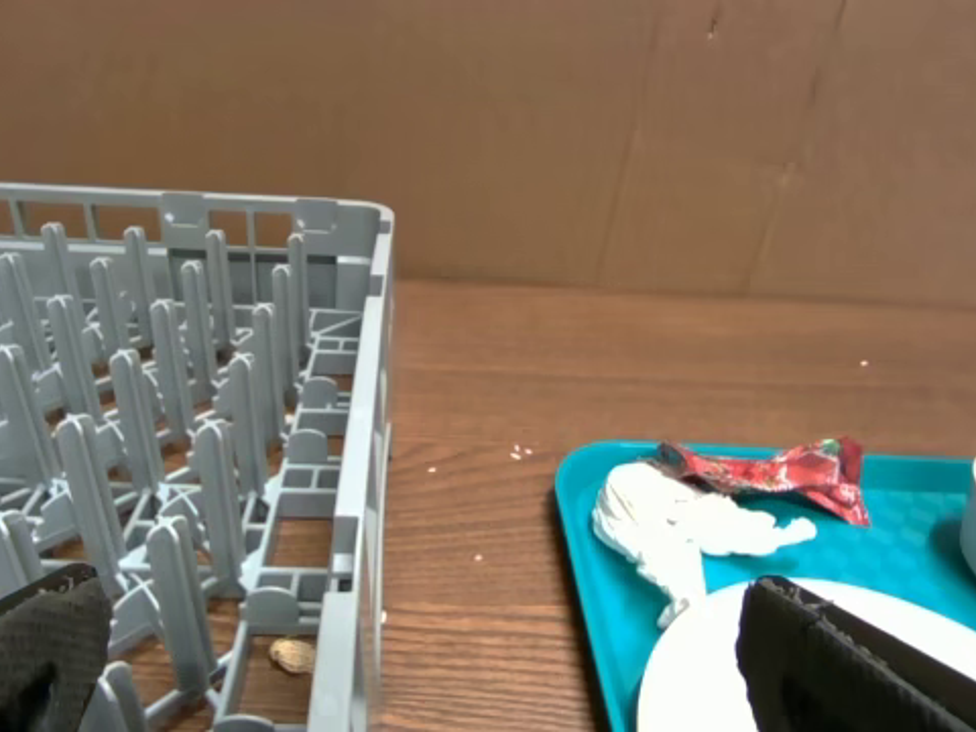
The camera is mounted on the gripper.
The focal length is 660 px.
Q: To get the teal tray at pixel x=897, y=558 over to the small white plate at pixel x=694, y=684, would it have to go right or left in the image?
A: Left.
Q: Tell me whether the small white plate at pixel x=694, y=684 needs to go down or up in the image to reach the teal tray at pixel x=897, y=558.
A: Up.
